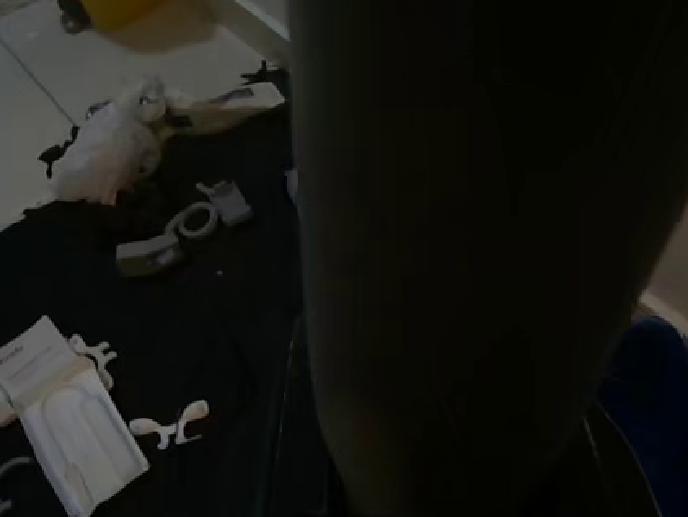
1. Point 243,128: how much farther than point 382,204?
55.7 cm
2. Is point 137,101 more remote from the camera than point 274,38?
nope
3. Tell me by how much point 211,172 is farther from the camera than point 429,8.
53.7 cm
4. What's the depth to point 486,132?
4.3 cm
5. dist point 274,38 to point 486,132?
63.5 cm
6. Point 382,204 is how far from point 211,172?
54.5 cm
